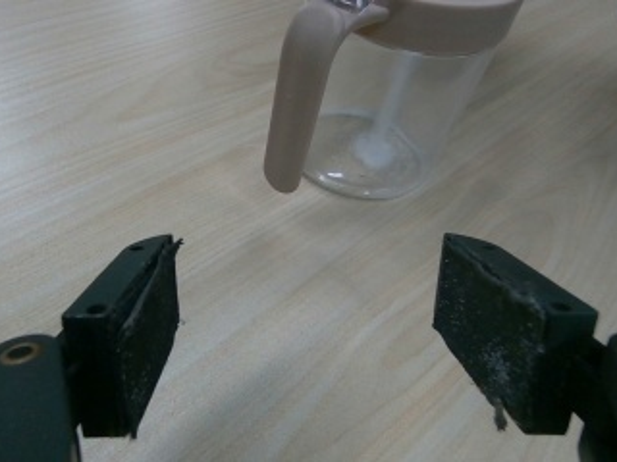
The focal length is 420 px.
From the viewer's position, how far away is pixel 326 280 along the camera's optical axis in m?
0.171

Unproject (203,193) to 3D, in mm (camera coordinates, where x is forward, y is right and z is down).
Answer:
(190, -49, -17)

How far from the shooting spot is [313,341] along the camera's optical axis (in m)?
0.152

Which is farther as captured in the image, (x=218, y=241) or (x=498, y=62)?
(x=498, y=62)

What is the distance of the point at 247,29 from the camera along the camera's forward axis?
29.9 cm

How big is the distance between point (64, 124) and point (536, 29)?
0.380m

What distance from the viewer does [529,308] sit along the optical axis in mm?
71

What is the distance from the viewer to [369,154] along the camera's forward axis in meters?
0.183

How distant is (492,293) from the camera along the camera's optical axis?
0.080 metres

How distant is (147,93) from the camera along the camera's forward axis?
0.761 feet

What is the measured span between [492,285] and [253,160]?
0.497 feet

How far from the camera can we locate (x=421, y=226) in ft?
0.656

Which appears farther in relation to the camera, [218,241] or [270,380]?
[218,241]

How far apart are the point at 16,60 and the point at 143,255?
0.744ft

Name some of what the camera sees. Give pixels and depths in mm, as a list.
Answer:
- jug (384, 95): 160 mm
- handle (297, 102): 142 mm

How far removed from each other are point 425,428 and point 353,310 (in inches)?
1.83

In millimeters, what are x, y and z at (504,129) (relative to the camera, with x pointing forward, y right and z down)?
(265, 119, -62)
